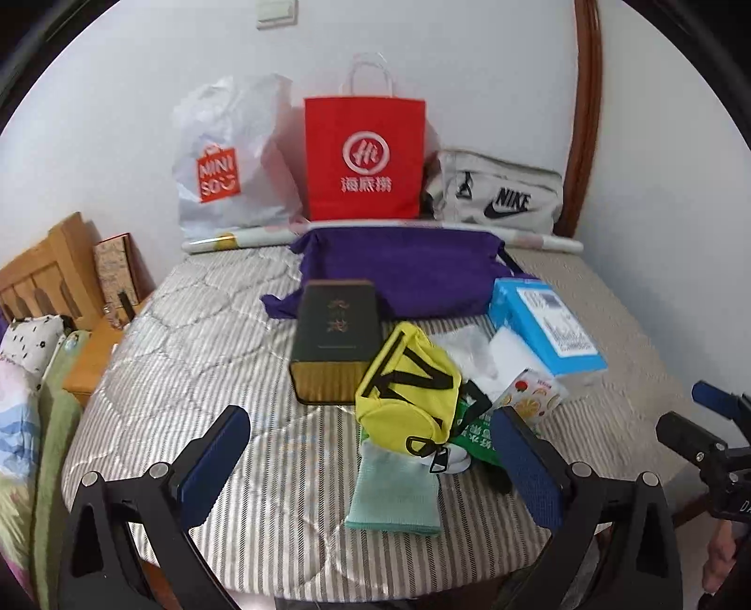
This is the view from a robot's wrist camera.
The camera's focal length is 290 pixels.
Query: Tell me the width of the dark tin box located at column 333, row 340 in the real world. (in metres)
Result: Just about 0.074 m.
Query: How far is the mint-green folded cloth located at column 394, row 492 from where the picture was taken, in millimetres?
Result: Its depth is about 188 mm.
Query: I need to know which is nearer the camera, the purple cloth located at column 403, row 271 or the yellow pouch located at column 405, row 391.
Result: The closer one is the yellow pouch.
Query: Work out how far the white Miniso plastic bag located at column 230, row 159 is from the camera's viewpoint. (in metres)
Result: 0.394 m.
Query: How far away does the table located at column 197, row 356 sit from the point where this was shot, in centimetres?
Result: I'd estimate 30.1 cm.
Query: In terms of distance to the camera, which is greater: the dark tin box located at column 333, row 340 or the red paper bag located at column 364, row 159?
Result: The red paper bag is the more distant one.
